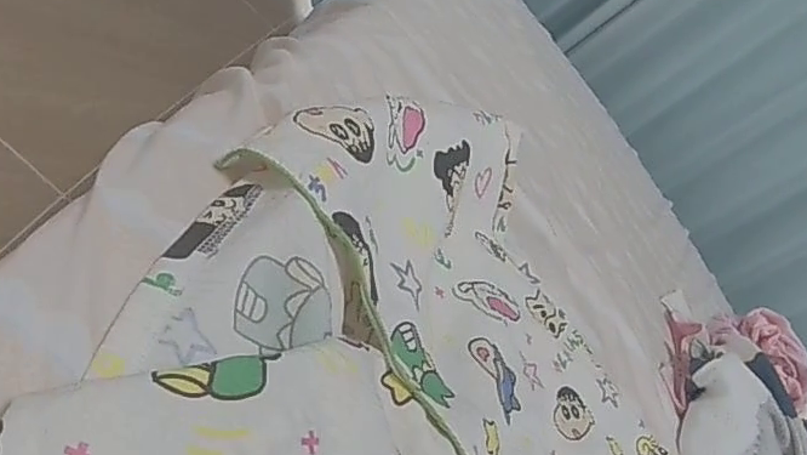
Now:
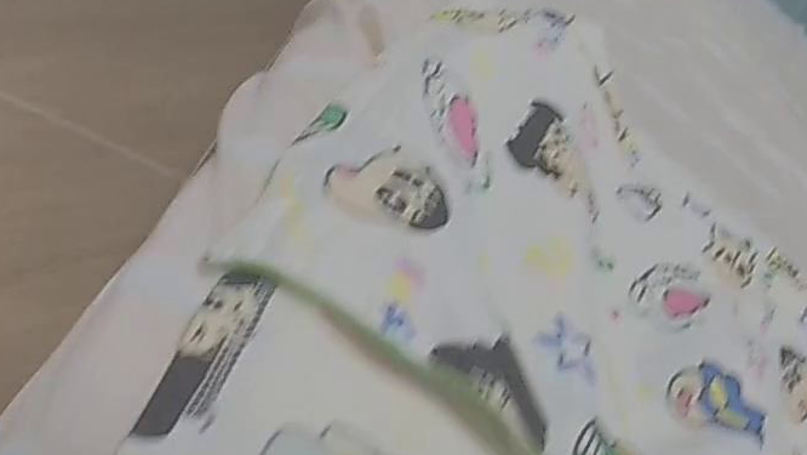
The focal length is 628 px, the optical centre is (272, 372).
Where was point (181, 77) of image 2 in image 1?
[86, 92]
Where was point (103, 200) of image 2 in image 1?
out of view
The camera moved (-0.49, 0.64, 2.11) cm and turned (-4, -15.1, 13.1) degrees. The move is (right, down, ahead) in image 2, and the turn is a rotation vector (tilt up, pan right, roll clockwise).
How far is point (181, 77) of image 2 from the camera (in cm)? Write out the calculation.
In image 1: (86, 92)
Lens distortion: too large to triangulate
Depth by eye ≈ 86.8 cm
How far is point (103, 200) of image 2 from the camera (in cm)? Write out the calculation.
In image 1: out of view, so can't triangulate
Depth by eye ≈ 72.4 cm
